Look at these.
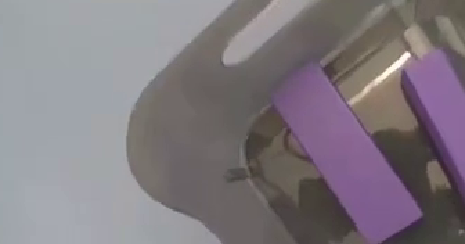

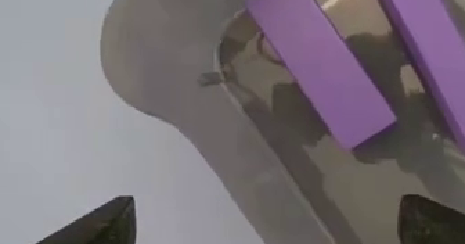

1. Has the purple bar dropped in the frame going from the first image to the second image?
no
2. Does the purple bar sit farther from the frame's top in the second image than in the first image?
no
